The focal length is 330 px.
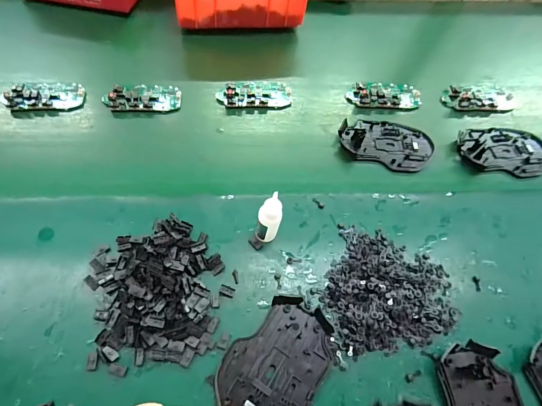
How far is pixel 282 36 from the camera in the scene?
0.525 m

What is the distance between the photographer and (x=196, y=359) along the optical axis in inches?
10.87

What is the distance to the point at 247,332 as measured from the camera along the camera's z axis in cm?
29.1

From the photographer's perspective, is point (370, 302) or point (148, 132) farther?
point (148, 132)

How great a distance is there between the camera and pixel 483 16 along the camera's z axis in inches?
24.39

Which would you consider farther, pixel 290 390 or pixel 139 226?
pixel 139 226

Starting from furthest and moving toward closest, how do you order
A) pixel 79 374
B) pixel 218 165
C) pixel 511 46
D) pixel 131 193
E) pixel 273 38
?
pixel 511 46 → pixel 273 38 → pixel 218 165 → pixel 131 193 → pixel 79 374

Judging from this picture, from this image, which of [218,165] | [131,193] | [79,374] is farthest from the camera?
[218,165]

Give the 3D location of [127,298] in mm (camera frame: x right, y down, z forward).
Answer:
(-127, 84, 284)

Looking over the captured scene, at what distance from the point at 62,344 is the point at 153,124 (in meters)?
0.259

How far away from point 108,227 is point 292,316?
19.8 cm

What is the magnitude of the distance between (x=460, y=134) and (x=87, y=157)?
1.517 ft

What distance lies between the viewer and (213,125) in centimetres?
41.7

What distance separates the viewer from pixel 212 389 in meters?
0.267

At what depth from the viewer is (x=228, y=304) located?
0.303m

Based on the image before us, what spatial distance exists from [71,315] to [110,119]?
0.239 m

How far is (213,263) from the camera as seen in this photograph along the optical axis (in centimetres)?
31.5

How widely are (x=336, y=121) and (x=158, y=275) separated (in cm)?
29.2

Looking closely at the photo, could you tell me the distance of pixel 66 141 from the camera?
37.6cm

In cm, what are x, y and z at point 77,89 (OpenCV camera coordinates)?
(-25.6, -15.0, 41.7)

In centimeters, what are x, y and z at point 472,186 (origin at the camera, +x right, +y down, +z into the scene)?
(23.2, -1.9, 41.2)

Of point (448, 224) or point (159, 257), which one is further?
point (448, 224)

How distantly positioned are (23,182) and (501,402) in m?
0.492
